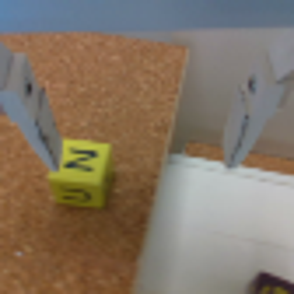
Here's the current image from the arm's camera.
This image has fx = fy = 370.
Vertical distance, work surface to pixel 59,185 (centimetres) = 2.7
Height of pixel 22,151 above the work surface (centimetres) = 0.0
